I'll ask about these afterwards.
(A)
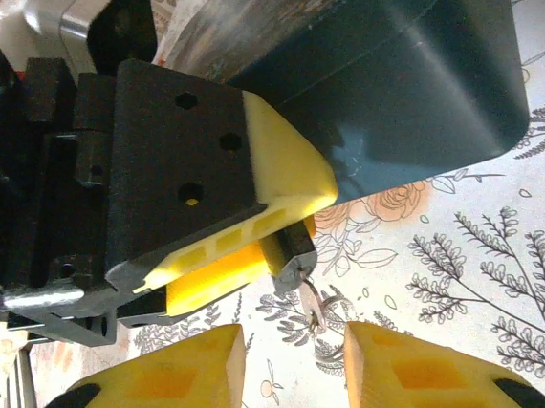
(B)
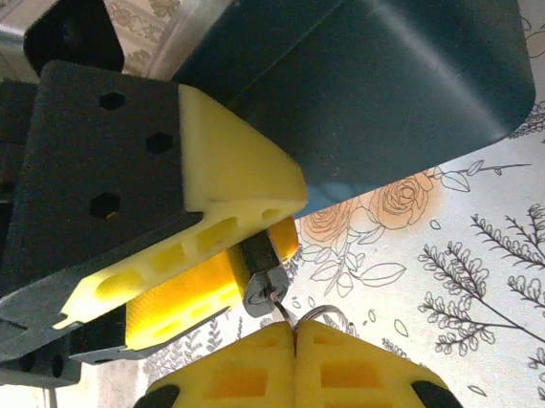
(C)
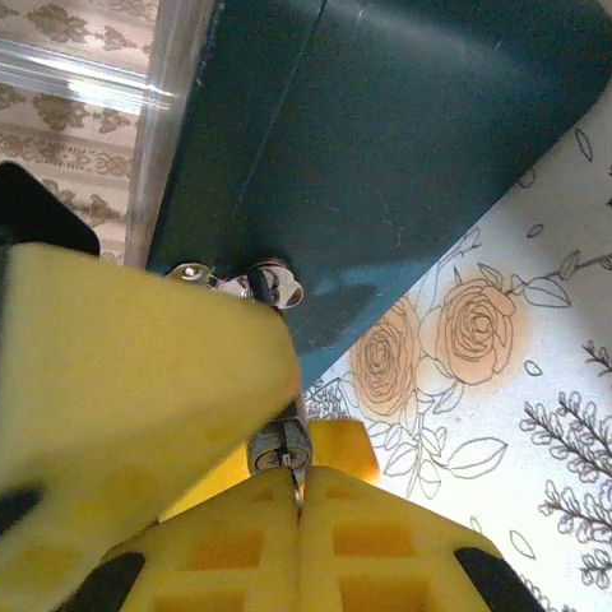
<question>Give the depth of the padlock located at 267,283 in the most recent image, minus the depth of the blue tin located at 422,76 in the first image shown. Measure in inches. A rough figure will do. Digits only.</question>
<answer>1</answer>
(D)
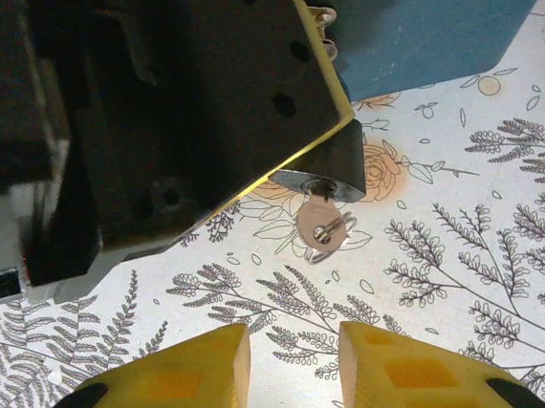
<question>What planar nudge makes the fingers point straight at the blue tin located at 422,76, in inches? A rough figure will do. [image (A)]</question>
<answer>1 right, 2 up</answer>
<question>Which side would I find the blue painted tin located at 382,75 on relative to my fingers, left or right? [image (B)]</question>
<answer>right</answer>
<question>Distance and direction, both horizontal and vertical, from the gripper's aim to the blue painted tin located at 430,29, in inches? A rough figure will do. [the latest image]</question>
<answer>2 right, 3 up</answer>
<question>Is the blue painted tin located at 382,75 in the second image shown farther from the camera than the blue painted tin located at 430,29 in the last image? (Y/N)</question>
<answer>N</answer>
